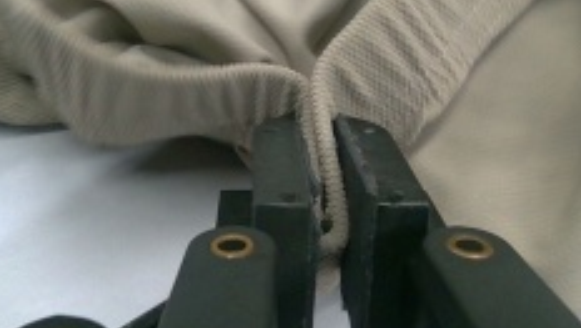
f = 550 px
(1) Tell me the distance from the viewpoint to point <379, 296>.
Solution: 8.1 centimeters
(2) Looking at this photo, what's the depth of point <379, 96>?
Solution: 12.0 centimeters
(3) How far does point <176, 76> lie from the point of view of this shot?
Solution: 11.4 centimeters
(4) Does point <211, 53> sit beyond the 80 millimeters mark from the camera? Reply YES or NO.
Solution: YES
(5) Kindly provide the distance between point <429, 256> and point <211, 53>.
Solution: 8.0 centimeters
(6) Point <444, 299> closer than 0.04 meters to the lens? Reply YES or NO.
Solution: NO
